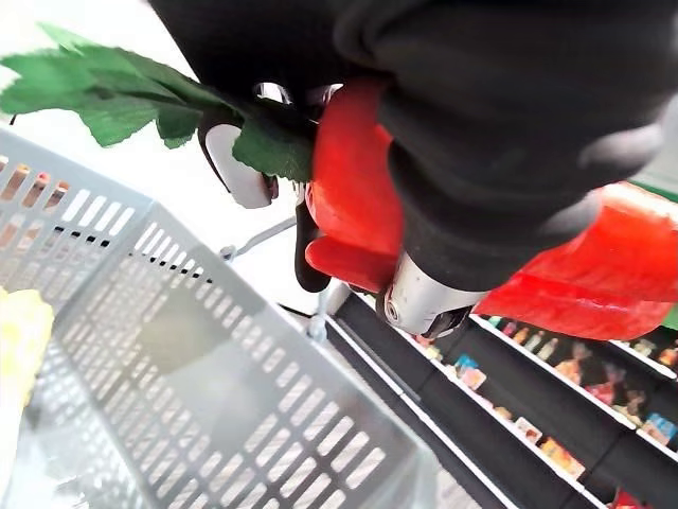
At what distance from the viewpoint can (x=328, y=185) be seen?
0.357 feet

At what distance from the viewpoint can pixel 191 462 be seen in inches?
9.51

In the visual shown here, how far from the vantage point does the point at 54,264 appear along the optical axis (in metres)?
0.298

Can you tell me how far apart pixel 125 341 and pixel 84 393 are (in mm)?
55

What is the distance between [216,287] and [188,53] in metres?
0.219

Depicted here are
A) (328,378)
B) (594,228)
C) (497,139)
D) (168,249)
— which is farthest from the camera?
(168,249)

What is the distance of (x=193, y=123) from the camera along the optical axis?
128 millimetres

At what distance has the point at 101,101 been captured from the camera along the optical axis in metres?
0.119

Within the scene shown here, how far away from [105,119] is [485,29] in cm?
14.3

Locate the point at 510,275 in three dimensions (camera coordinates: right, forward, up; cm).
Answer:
(4.2, 8.2, -0.3)

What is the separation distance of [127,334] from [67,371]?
0.064 m

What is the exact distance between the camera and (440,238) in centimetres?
7.3

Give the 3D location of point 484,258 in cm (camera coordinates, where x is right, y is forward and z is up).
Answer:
(3.2, 7.5, 0.1)

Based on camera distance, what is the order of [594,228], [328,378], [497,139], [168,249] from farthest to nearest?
[168,249], [328,378], [594,228], [497,139]

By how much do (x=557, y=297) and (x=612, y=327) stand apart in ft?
0.108

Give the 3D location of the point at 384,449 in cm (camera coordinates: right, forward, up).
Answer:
(2.2, 19.7, -11.3)

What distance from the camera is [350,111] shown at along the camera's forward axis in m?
0.102

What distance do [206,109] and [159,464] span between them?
0.268 meters

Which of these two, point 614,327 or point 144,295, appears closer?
point 614,327

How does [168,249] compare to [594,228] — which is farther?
[168,249]

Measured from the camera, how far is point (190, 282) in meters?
0.289

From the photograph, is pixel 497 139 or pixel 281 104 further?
pixel 281 104

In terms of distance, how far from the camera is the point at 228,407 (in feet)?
0.804
